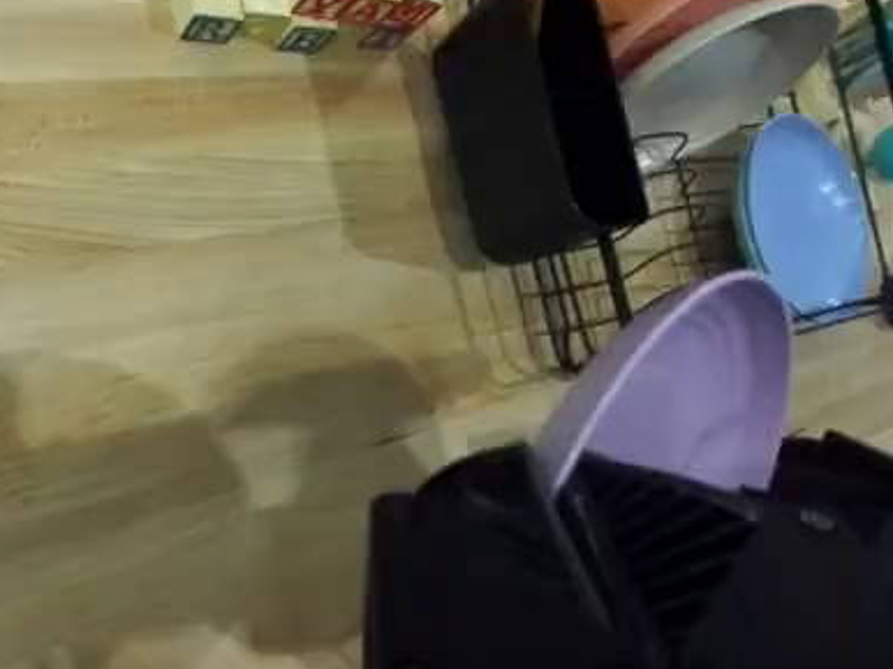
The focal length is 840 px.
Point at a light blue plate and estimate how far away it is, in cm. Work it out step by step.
Position in the image: (801, 204)
Endpoints: (797, 116), (807, 313)
Apparent size = sqrt((807 - 797)^2 + (313 - 116)^2) = 197 px
Actual size: about 16.4 cm
Distance = focal length * actual size / apparent size = 840 * 16.4 / 197 = 69.9 cm
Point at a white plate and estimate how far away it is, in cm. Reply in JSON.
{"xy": [709, 84], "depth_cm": 59.8}
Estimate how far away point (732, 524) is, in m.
0.162
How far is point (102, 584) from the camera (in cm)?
41.4
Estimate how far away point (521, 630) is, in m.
0.129
